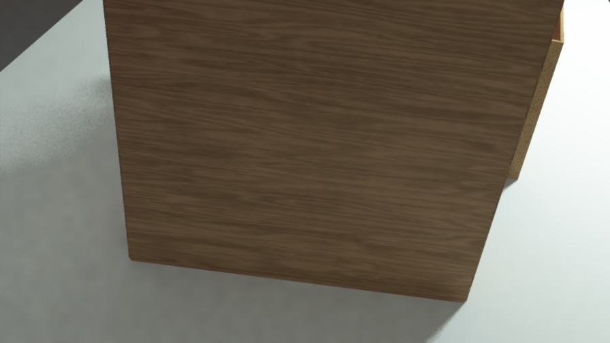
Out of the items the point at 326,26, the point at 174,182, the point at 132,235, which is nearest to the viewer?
the point at 326,26

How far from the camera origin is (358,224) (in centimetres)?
71.0

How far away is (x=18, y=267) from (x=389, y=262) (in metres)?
0.422

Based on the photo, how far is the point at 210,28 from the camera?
1.947ft

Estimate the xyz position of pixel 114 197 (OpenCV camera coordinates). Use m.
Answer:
(-0.251, 0.034, 0.866)

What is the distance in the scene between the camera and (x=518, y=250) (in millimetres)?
847

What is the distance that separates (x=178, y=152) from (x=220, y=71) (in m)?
0.107

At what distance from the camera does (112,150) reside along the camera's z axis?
0.951m

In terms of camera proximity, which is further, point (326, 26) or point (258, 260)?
point (258, 260)

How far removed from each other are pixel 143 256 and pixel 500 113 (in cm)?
42.9

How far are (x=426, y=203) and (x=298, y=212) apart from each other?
0.446 ft

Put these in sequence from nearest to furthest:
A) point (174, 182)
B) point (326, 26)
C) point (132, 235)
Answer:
point (326, 26)
point (174, 182)
point (132, 235)

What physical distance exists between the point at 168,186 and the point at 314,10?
10.04 inches

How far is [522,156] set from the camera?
950 mm

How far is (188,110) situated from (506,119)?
1.003 ft

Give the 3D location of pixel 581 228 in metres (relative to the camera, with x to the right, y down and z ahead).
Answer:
(0.375, 0.077, 0.894)

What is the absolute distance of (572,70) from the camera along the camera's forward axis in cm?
129.4

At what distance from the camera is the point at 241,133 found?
0.656 metres

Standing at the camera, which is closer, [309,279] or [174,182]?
[174,182]

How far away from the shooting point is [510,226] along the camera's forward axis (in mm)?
884

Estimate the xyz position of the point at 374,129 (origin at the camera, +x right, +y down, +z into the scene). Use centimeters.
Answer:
(6.8, -4.1, 63.9)

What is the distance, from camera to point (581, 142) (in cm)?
107.5

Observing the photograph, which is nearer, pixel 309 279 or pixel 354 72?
pixel 354 72
